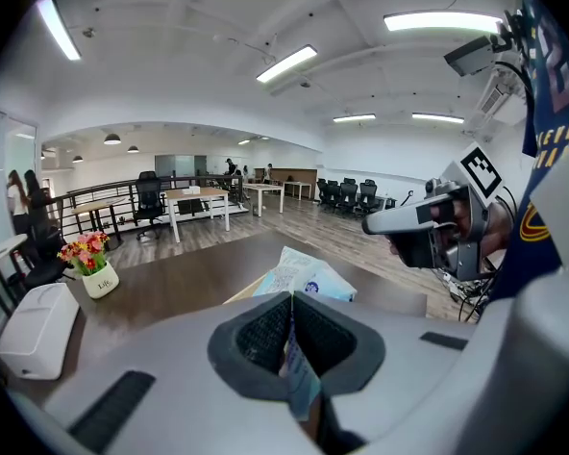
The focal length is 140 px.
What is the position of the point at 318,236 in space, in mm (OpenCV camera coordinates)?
(643, 166, 2686)

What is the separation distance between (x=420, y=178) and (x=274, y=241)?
5078mm

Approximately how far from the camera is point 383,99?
2446mm

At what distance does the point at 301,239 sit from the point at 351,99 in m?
3.987

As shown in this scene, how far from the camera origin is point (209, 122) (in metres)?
2.586

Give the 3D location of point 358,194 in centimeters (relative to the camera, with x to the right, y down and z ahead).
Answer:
(227.6, -99.7, 405.6)

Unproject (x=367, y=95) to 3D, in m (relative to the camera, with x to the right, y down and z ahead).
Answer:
(2.067, -3.327, 2.528)

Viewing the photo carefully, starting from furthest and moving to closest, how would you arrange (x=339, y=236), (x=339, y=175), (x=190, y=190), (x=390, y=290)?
(x=339, y=175), (x=339, y=236), (x=190, y=190), (x=390, y=290)

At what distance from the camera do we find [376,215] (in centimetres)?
14.5

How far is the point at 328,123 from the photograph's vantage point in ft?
15.285

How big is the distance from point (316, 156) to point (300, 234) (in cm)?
428.6

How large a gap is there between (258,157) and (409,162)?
588.2cm

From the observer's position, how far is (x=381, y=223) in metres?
0.141

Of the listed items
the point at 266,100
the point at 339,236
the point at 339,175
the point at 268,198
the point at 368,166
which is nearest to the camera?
the point at 339,236

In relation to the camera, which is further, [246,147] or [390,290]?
[246,147]

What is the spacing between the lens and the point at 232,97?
2.685m

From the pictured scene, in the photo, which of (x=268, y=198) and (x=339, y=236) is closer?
(x=339, y=236)

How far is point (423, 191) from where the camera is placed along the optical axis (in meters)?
3.260

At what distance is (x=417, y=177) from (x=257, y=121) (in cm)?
496.9

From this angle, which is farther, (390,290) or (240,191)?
(240,191)

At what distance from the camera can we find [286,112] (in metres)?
3.801

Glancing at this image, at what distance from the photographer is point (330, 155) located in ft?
16.798

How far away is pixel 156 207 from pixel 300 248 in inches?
115.94
